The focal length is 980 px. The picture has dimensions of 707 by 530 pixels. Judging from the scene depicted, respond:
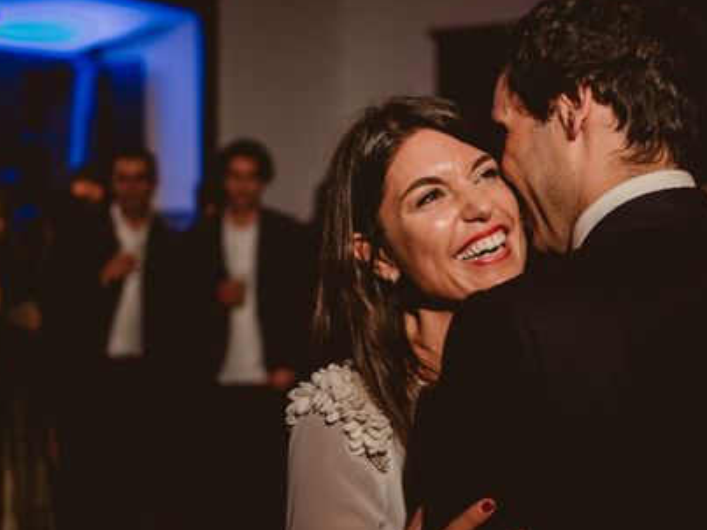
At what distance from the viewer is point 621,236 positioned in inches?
43.3

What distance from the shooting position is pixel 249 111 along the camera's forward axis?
6.69 meters

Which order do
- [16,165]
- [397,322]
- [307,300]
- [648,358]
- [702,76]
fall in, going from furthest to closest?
[16,165] > [307,300] > [397,322] > [702,76] > [648,358]

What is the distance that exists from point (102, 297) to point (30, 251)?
0.51 meters

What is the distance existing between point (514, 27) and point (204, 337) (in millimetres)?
3547

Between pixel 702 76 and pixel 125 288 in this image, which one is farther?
pixel 125 288

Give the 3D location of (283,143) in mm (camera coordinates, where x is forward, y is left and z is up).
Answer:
(6898, 485, 847)

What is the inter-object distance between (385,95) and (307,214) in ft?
3.32

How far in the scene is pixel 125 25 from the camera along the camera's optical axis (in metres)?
6.59

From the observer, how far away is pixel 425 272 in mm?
1600

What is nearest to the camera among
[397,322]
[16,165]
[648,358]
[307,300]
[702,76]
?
[648,358]

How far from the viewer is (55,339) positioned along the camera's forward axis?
4.14m

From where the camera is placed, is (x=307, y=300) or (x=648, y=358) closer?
(x=648, y=358)

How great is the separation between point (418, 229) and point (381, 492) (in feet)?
1.40

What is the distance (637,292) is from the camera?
3.34ft

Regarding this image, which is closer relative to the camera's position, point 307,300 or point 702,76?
point 702,76

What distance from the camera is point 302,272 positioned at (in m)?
4.76

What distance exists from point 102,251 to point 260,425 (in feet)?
3.76

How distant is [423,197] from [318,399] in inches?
14.6

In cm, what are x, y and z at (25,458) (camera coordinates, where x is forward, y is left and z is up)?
(396, 130, -77)

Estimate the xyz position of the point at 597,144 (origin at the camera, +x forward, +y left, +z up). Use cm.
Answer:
(119, -30, 15)

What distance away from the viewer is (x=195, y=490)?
5053mm

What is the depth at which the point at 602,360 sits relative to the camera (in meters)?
0.98
